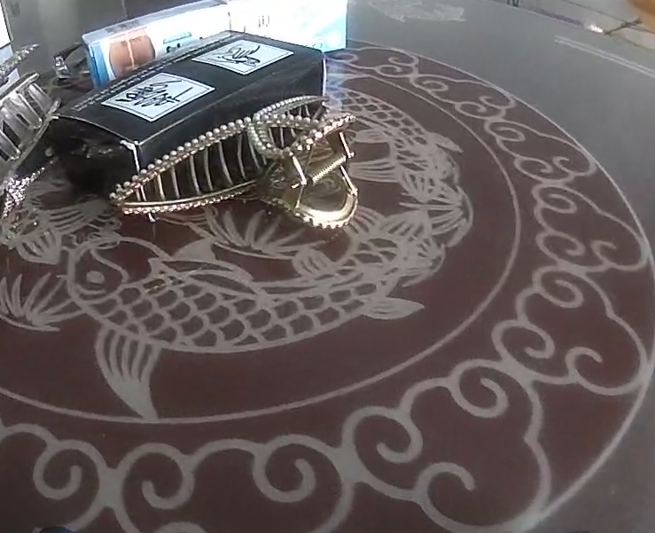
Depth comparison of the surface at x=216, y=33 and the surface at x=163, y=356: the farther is the surface at x=216, y=33.
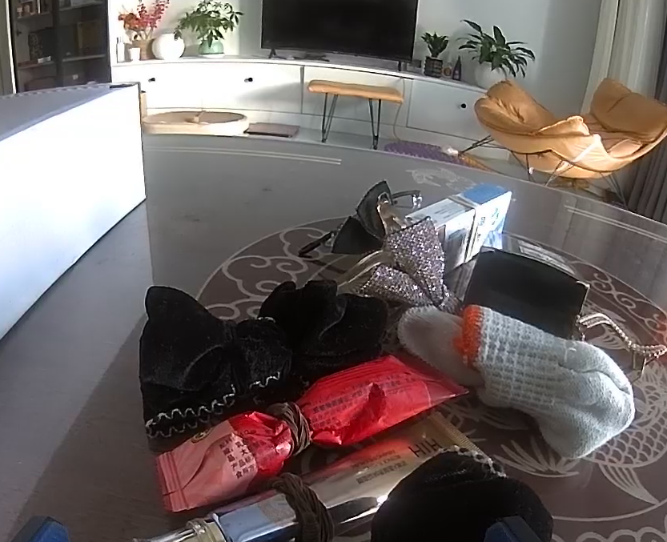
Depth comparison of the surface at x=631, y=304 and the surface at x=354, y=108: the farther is the surface at x=354, y=108.
